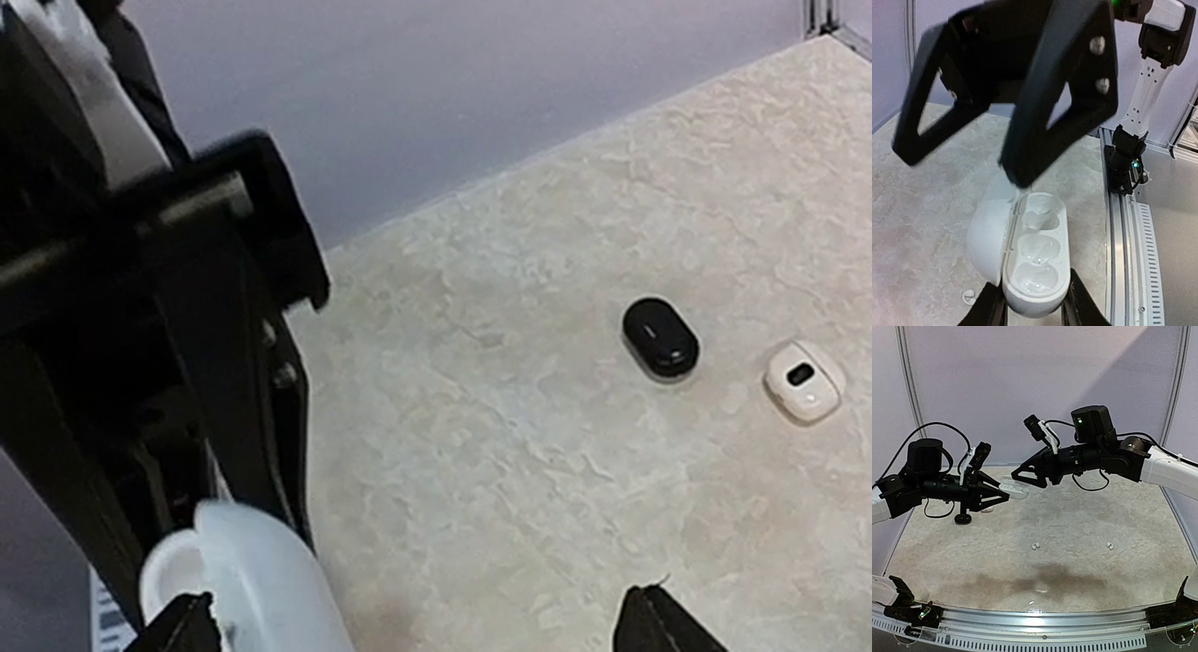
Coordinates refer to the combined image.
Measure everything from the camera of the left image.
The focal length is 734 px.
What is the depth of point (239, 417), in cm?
13.7
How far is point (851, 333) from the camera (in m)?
0.443
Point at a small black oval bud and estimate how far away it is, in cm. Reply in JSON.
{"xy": [660, 337], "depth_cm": 47.6}
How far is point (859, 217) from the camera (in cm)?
50.4
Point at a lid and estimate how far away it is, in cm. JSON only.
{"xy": [283, 644], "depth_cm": 9.8}
